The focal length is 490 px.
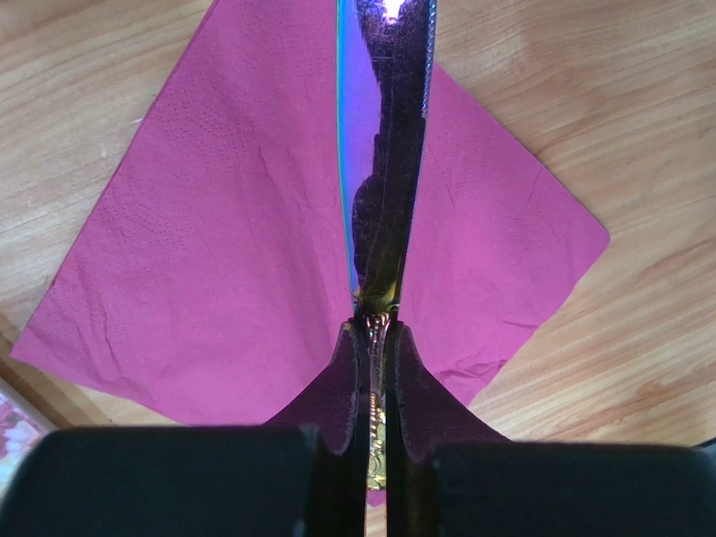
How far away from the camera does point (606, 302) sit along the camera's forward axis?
25.4cm

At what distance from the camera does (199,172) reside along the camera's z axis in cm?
19.1

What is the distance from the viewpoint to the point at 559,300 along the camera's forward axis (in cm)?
24.3

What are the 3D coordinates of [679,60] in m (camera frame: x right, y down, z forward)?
(0.140, -0.091, 0.202)

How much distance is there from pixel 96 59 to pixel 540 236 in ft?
0.634

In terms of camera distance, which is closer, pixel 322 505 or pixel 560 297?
pixel 322 505

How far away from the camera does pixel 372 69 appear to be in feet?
0.345

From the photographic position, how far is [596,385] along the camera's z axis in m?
0.281

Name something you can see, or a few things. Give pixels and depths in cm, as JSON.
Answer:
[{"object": "utensil", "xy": [386, 168], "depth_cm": 11.6}]

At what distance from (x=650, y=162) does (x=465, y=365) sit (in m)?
0.134

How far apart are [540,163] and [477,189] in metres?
0.030

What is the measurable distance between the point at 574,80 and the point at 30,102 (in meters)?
0.207

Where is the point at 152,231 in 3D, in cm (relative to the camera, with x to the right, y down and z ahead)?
(-8.2, -1.5, 19.9)

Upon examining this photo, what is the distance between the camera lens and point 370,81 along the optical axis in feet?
0.350

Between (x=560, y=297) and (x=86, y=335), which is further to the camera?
(x=560, y=297)

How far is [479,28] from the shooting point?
184 mm

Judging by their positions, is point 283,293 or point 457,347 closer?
point 283,293

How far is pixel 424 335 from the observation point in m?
0.241
